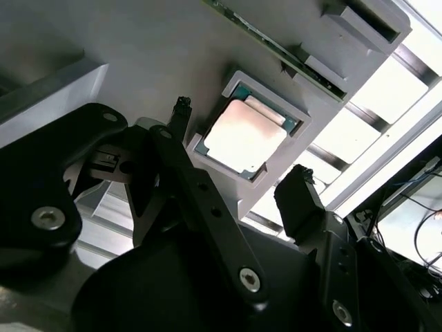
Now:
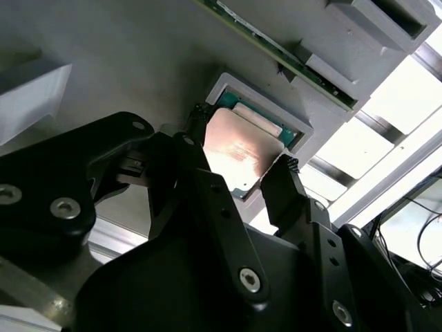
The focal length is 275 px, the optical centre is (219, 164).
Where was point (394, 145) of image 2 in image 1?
[381, 133]
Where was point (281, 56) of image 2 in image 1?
[284, 56]
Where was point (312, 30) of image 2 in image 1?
[310, 35]
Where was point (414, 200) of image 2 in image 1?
[411, 197]
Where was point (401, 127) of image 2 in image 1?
[386, 118]
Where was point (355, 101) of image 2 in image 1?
[345, 93]
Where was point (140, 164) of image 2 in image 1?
moved
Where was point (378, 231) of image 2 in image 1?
[375, 228]
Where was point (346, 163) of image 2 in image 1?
[340, 149]
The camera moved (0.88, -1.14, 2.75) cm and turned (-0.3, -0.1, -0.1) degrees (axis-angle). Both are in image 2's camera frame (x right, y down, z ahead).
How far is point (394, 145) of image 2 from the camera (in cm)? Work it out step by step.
Same point in image 1: (381, 133)
Lens distortion: small
With the camera's turn undone = (381, 133) rotated by (0.3, 0.1, 0.1) degrees = (382, 132)
Shift in y = 132 - 145 = -13 px
Pixels from centre = 132 - 164 = -32 px
Depth = (focal length · move down - pixels from centre · move ahead) / shift = (275 · (-1.14) - (-32) · 2.75) / (-13) = (-313.5 - (-88)) / (-13) = -225.5 / (-13) = 17.3 cm
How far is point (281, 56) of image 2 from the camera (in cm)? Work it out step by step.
Same point in image 1: (284, 56)
Lens distortion: small
With the camera's turn undone = (284, 56) rotated by (0.3, 0.1, 0.1) degrees = (285, 54)
Shift in x = 285 - 281 = 4 px, too small to triangulate
Depth by eye ≈ 11.4 cm
